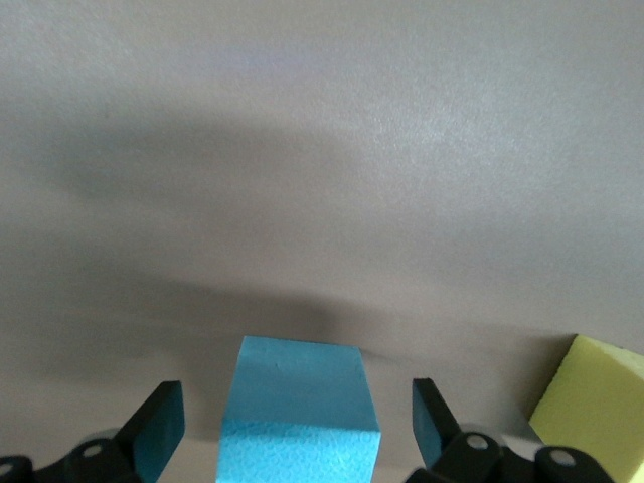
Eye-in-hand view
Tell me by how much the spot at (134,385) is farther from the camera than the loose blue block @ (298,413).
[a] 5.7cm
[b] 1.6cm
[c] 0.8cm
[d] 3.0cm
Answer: [a] 5.7cm
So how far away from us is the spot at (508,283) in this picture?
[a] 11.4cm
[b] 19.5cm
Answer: [b] 19.5cm
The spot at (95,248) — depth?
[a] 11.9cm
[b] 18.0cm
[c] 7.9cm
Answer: [b] 18.0cm
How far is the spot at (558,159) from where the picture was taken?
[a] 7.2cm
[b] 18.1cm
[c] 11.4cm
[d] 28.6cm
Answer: [b] 18.1cm
